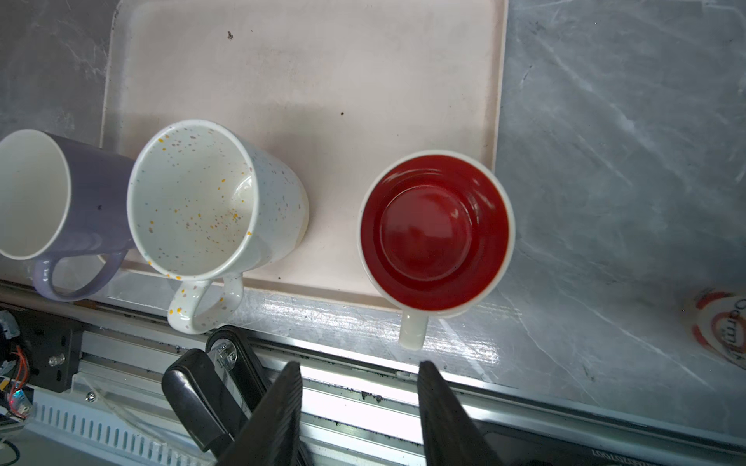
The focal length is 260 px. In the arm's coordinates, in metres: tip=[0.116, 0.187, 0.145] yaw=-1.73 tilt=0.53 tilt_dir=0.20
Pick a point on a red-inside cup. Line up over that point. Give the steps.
Red-inside cup: at (436, 230)
Going straight down, the gripper lands at: (393, 291)
Error right in the image ≈ 0.035 m
Error up in the image ≈ 0.050 m
Image right, in the arm's axes = (cos(yaw), sin(yaw)) = (cos(-1.73), sin(-1.73)) = (-0.159, -0.987)
Image up, in the arm's axes = (-sin(yaw), cos(yaw)) = (0.987, -0.159)
Move = error right × image right + error up × image up = 0.035 × (-0.159, -0.987) + 0.050 × (0.987, -0.159) = (0.044, -0.042) m
Goal = tip + move = (0.116, 0.187) + (0.044, -0.042) = (0.160, 0.145) m
Length of the move = √(0.044² + (-0.042)²) = 0.061 m
Already lined up (within 0.02 m)? 0.061 ≥ 0.02, so no
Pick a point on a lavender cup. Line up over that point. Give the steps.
Lavender cup: at (92, 193)
Going straight down, the gripper lands at: (393, 291)
Error right in the image ≈ -0.213 m
Error up in the image ≈ 0.076 m
Image right, in the arm's axes = (cos(yaw), sin(yaw)) = (cos(-1.73), sin(-1.73)) = (-0.159, -0.987)
Image up, in the arm's axes = (-sin(yaw), cos(yaw)) = (0.987, -0.159)
Move = error right × image right + error up × image up = -0.213 × (-0.159, -0.987) + 0.076 × (0.987, -0.159) = (0.109, 0.198) m
Goal = tip + move = (0.116, 0.187) + (0.109, 0.198) = (0.225, 0.385) m
Length of the move = √(0.109² + 0.198²) = 0.226 m
Already lined up (within 0.02 m)? 0.226 ≥ 0.02, so no
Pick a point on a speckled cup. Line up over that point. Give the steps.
Speckled cup: at (193, 197)
Going straight down, the gripper lands at: (393, 291)
Error right in the image ≈ -0.150 m
Error up in the image ≈ 0.074 m
Image right, in the arm's axes = (cos(yaw), sin(yaw)) = (cos(-1.73), sin(-1.73)) = (-0.159, -0.987)
Image up, in the arm's axes = (-sin(yaw), cos(yaw)) = (0.987, -0.159)
Move = error right × image right + error up × image up = -0.150 × (-0.159, -0.987) + 0.074 × (0.987, -0.159) = (0.097, 0.136) m
Goal = tip + move = (0.116, 0.187) + (0.097, 0.136) = (0.213, 0.323) m
Length of the move = √(0.097² + 0.136²) = 0.167 m
Already lined up (within 0.02 m)? 0.167 ≥ 0.02, so no
